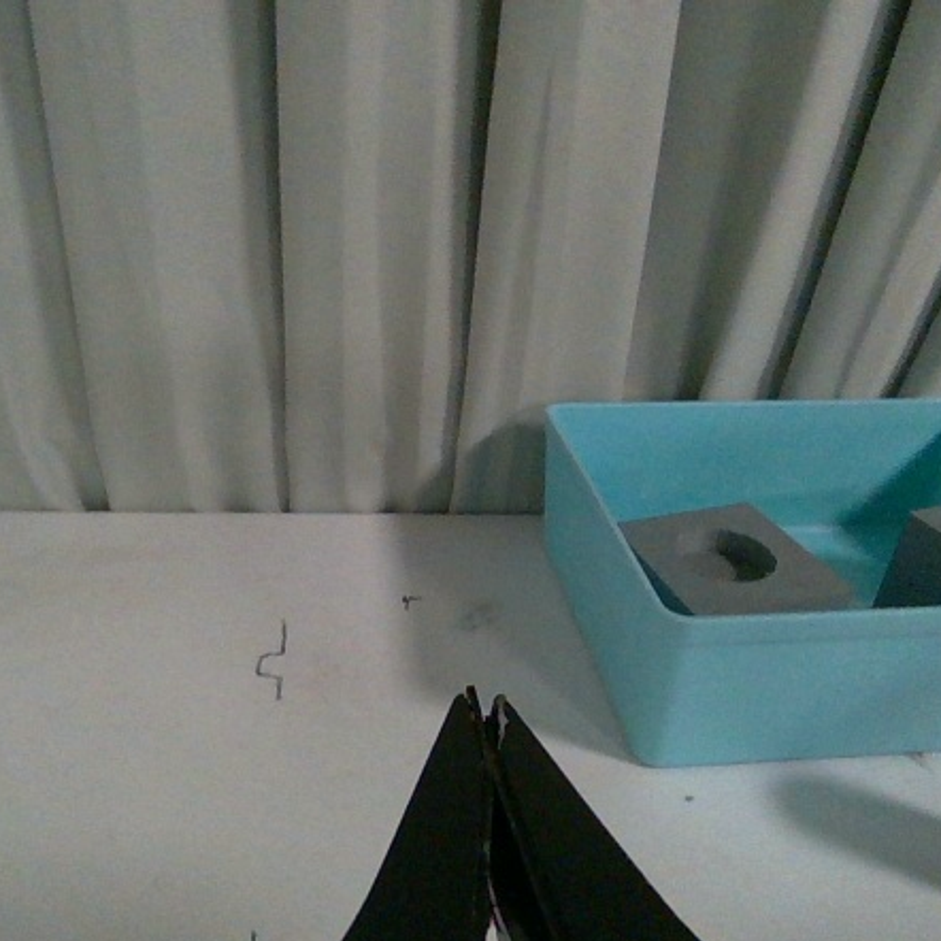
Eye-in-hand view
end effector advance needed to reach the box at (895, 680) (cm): 23.8
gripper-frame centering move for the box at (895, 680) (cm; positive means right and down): 23.7, 20.0
